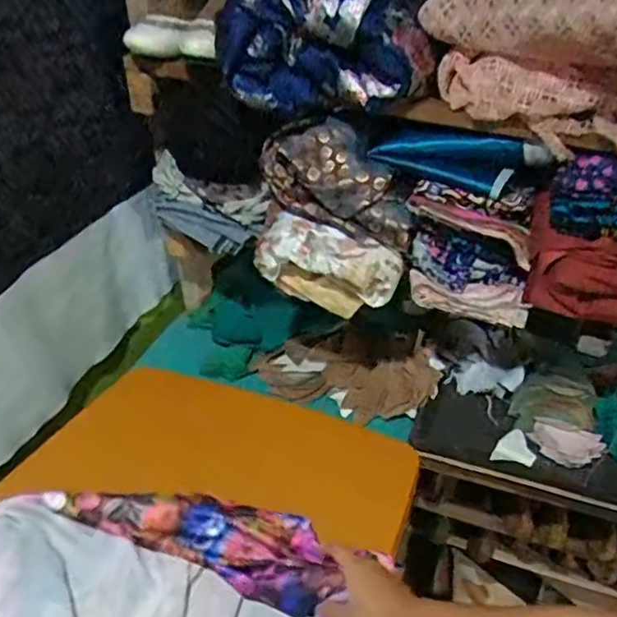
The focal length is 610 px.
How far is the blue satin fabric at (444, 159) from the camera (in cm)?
80.2
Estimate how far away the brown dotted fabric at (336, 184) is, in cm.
83.9
